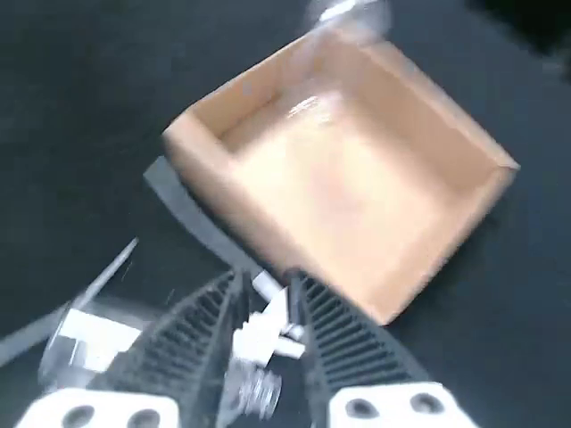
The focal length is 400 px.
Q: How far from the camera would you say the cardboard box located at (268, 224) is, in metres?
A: 0.21 m.
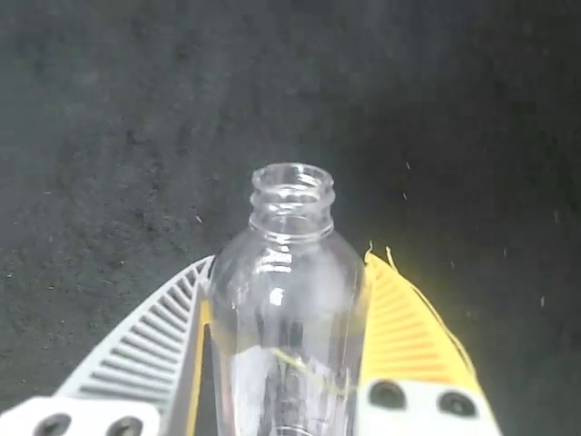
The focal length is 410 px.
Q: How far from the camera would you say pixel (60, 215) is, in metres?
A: 0.18 m.
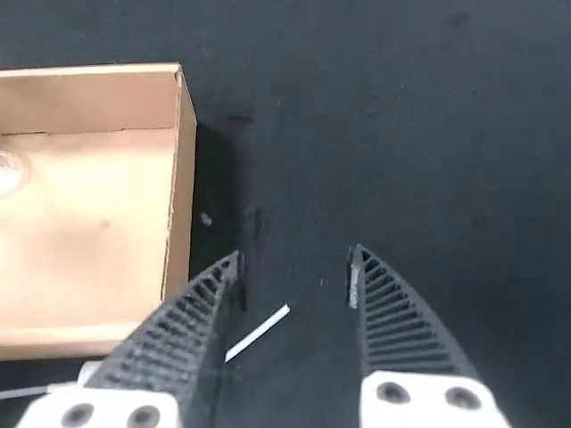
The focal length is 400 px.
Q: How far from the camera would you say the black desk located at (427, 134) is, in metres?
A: 0.26 m.
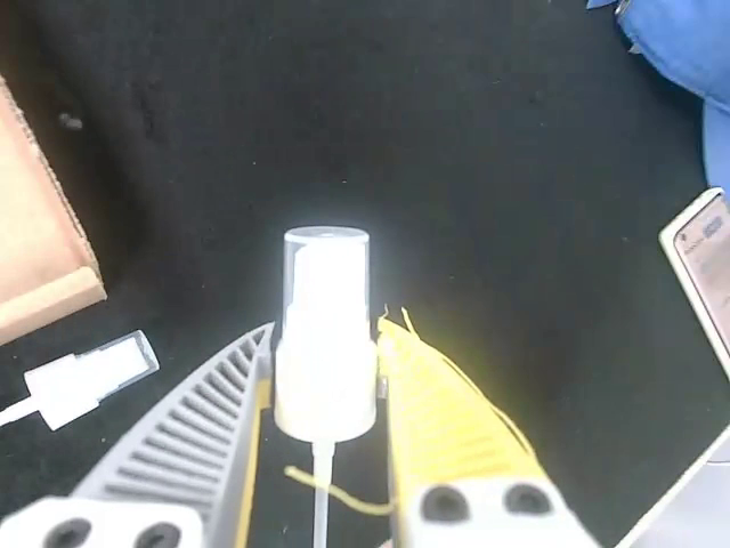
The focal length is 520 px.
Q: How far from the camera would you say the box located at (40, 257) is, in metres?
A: 0.21 m.
